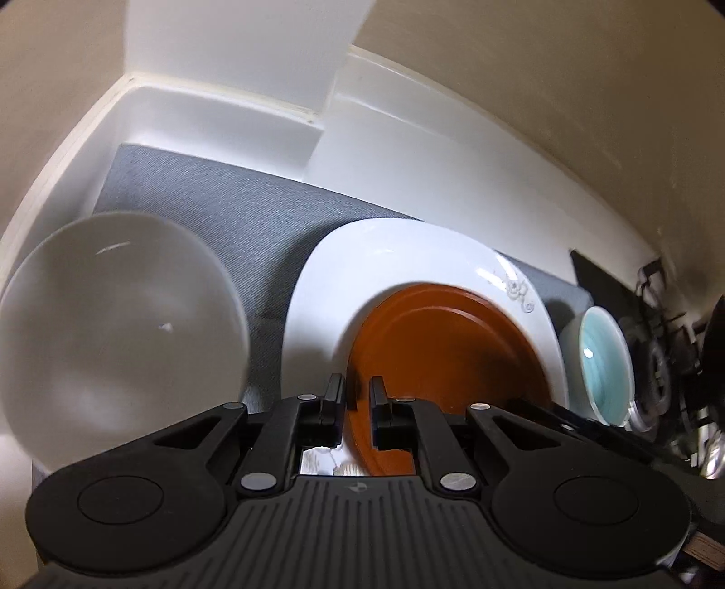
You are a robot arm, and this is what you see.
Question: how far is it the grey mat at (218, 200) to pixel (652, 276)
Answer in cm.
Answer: about 75.4cm

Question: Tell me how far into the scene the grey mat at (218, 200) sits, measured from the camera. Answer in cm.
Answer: about 19.7cm

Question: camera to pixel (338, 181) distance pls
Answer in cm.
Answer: about 25.9cm

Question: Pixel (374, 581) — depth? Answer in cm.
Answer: about 3.8cm

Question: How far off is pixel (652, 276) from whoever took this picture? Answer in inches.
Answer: about 19.8in

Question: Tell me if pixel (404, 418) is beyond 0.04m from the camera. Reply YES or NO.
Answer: YES

